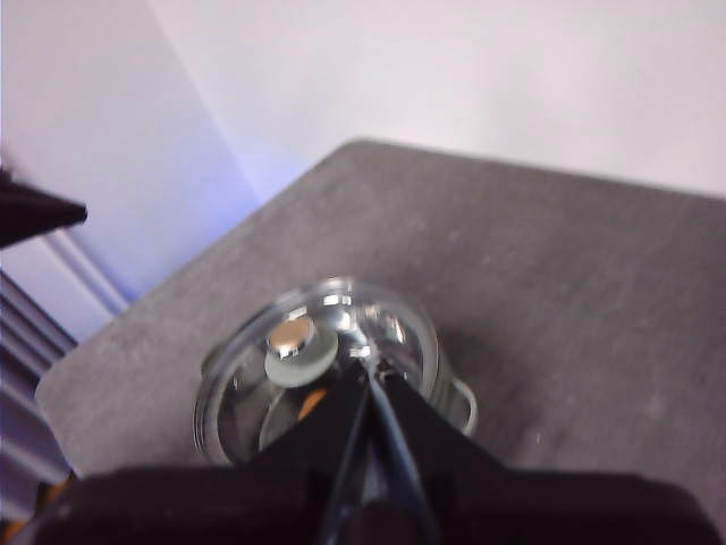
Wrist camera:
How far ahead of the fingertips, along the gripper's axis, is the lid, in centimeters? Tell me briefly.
26.9 cm.

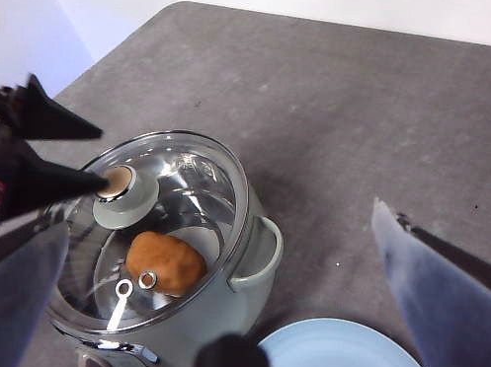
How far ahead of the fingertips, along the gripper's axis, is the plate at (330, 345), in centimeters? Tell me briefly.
21.6 cm.

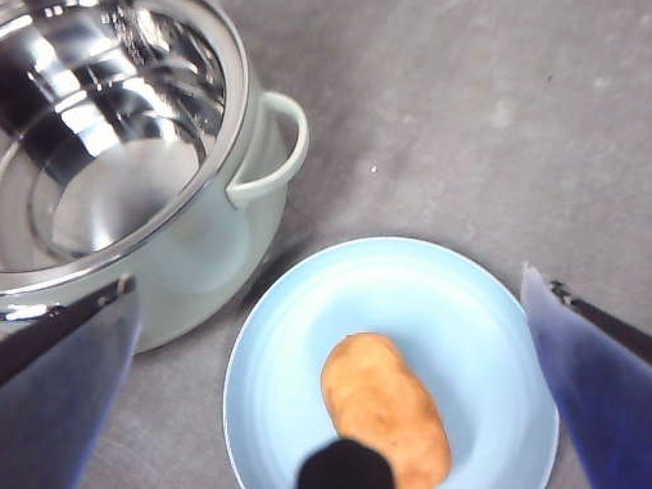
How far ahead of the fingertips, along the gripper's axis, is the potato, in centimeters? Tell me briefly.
13.3 cm.

